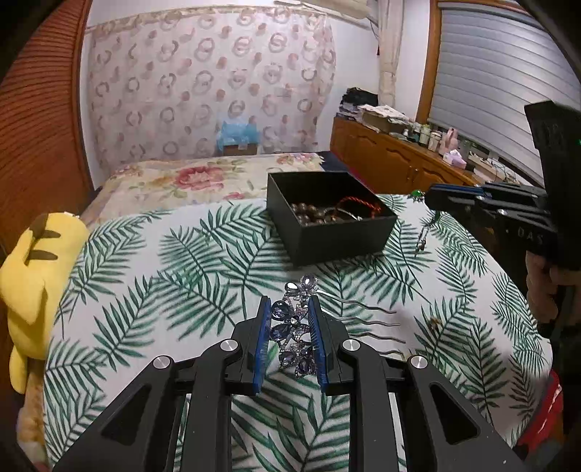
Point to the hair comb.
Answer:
(296,322)

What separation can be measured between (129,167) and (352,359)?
1.47 m

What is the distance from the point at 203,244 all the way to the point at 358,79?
8.072ft

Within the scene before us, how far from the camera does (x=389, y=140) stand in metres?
1.47

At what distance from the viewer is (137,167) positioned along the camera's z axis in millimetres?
1033

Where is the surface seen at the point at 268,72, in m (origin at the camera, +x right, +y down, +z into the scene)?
(-0.195, -1.571, 1.549)

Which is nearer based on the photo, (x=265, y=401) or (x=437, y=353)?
(x=265, y=401)

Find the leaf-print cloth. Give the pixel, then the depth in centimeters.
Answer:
(181, 272), 21.9 centimeters

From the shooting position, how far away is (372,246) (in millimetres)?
264

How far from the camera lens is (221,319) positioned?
0.19 meters

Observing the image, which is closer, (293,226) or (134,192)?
(293,226)

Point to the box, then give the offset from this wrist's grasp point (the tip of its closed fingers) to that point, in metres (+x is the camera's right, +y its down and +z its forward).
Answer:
(328, 232), offset (0.039, -0.050, 0.091)

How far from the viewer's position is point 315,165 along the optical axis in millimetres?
1316

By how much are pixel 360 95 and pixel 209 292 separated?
228.0 centimetres

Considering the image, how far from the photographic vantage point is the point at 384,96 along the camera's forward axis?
165.7cm

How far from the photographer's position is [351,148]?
1928mm

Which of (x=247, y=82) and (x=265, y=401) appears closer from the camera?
(x=265, y=401)

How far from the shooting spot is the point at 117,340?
146 millimetres

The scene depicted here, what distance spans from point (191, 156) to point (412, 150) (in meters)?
1.86

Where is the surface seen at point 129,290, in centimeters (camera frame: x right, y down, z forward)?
(-17.1, 4.6, 18.9)
